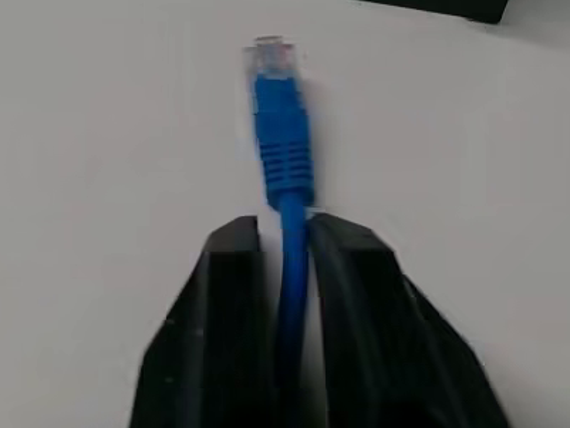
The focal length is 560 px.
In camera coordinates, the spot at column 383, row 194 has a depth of 119 millimetres.
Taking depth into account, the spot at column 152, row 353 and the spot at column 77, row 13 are 121 millimetres apart.
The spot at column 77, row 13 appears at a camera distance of 154 millimetres.
